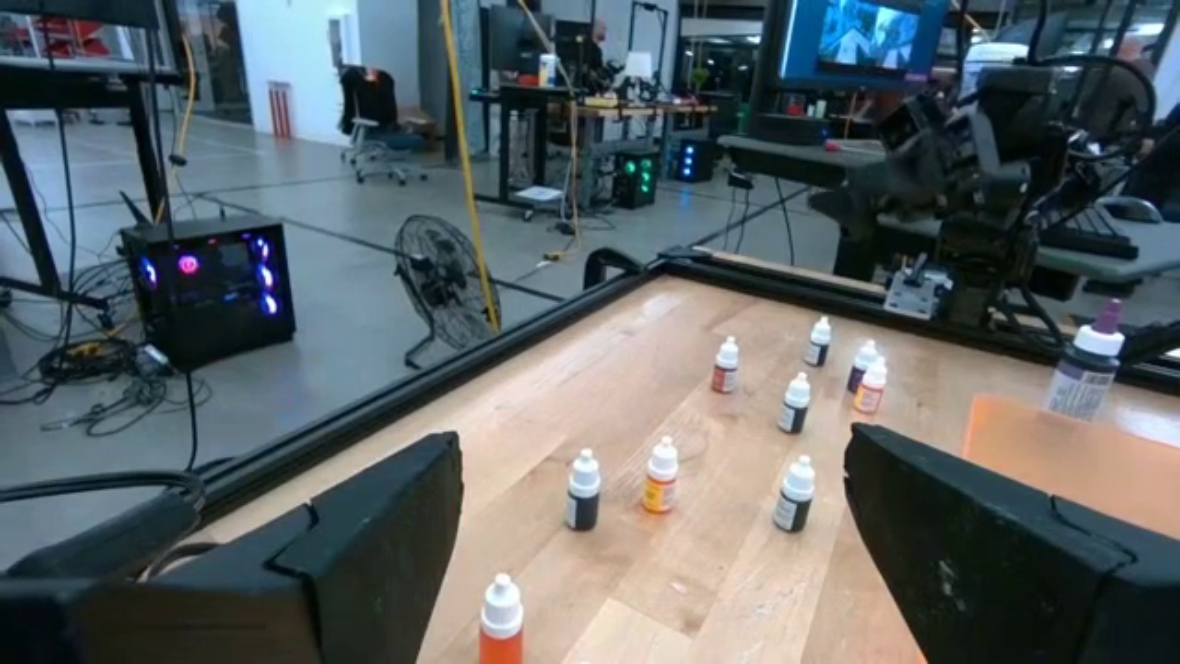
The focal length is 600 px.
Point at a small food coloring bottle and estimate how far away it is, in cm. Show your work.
Position in the image: (660, 463)
Endpoints: (656, 512), (668, 437)
Span in the image = sqrt((668 - 656)**2 + (512 - 437)**2) = 76 px
Real span ~ 4.7 cm
Distance from the camera = focal length * real span / span in the image = 600 * 4.7 / 76 = 37.1 cm
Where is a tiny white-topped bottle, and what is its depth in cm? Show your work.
Position in the image: (797, 399)
Endpoints: (788, 433), (803, 374)
Span in the image = sqrt((803 - 788)**2 + (433 - 374)**2) = 61 px
Real span ~ 4.8 cm
Distance from the camera = focal length * real span / span in the image = 600 * 4.8 / 61 = 47.2 cm
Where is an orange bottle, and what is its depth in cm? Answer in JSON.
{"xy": [502, 616], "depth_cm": 25.2}
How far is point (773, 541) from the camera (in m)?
0.358
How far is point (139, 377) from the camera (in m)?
1.914
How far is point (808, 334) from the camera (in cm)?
65.9
